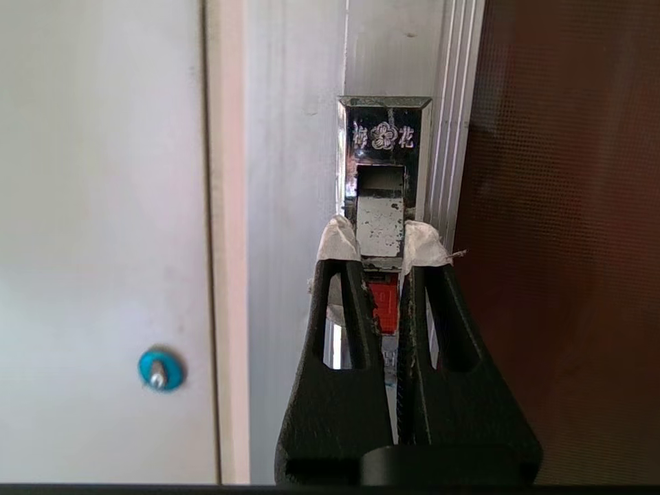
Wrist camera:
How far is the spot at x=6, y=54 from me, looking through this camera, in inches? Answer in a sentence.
The camera is separated from the spot at x=6, y=54 by 15.6 inches.
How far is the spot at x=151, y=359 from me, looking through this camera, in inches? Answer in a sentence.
The camera is separated from the spot at x=151, y=359 by 17.8 inches.
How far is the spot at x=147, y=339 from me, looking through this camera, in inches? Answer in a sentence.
The camera is separated from the spot at x=147, y=339 by 17.7 inches.
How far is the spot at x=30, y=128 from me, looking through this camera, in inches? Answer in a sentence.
The camera is separated from the spot at x=30, y=128 by 16.2 inches.
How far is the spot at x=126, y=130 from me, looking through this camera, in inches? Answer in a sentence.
The camera is separated from the spot at x=126, y=130 by 15.8 inches.
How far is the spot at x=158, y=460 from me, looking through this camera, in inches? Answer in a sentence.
The camera is separated from the spot at x=158, y=460 by 19.1 inches.
